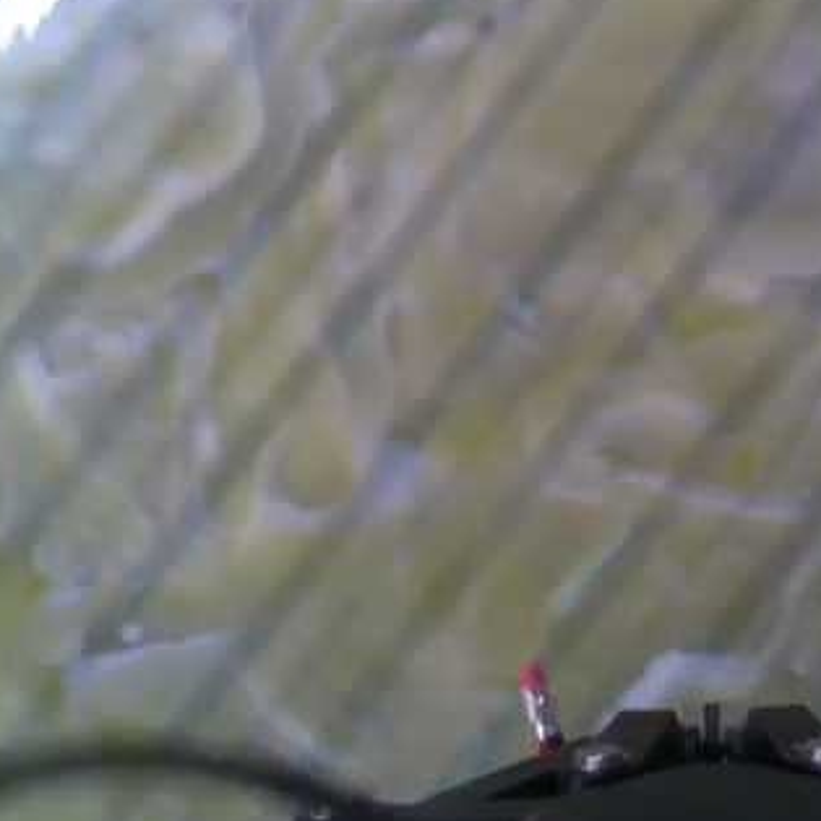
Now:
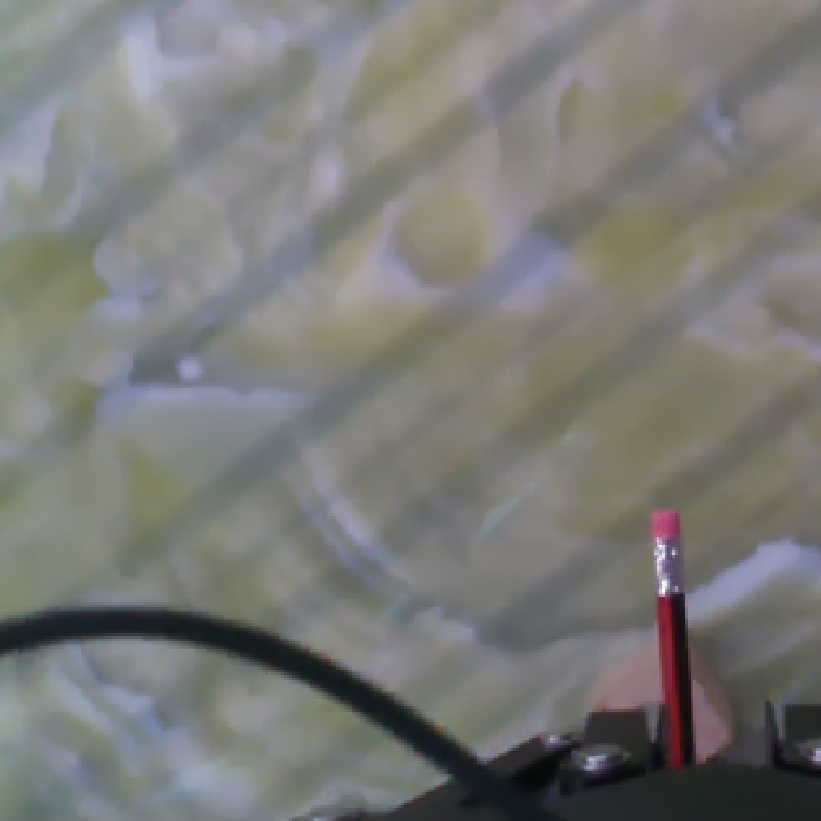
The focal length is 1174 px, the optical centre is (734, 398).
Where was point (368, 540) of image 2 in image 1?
[310, 744]
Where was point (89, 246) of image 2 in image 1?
[25, 550]
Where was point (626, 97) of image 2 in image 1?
[440, 310]
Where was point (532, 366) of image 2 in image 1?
[415, 555]
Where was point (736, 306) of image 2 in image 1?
[575, 460]
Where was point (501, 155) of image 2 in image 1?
[347, 385]
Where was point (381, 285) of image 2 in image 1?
[272, 521]
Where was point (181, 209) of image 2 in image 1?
[93, 500]
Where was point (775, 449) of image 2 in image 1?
[640, 574]
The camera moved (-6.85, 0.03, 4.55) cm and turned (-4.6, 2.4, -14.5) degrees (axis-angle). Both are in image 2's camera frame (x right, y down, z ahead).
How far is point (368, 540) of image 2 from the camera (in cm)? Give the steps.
Match in image 1: (310, 744)
Lens distortion: small
Without the rotation = (310, 744) rotated by (4.6, -2.4, 14.5) degrees = (200, 527)
Disparity in x = 200 - 368 = -168 px
Pixels from centre = 200 - 734 = -534 px
Depth = (focal length · move right - pixels from centre · move ahead) / disparity = (1174 · (-6.85) - (-534) · 4.55) / (-168) = (-8041.9 - (-2429.7)) / (-168) = -5612.2 / (-168) = 33.4 cm
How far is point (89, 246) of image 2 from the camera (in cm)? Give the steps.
Match in image 1: (25, 550)
Lens distortion: small
Without the rotation = (25, 550) rotated by (4.6, -2.4, 14.5) degrees = (-47, 266)
Disparity in x = -47 - 89 = -136 px
Pixels from centre = -47 - 734 = -781 px
Depth = (focal length · move right - pixels from centre · move ahead) / disparity = (1174 · (-6.85) - (-781) · 4.55) / (-136) = (-8041.9 - (-3553.55)) / (-136) = -4488.35 / (-136) = 33.0 cm
